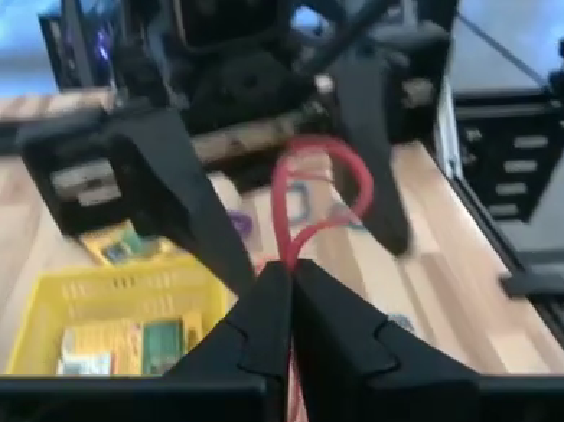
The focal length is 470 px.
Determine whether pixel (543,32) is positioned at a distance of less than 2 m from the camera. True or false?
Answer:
False.
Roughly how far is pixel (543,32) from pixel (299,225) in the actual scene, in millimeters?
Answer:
Around 3348 mm.
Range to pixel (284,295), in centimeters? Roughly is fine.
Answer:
9 cm.
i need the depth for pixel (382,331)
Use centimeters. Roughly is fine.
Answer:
I'd say 7 cm.
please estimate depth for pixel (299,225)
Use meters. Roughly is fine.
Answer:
Around 0.51 m.
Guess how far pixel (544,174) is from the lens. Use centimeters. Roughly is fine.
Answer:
Roughly 72 cm from the viewpoint.
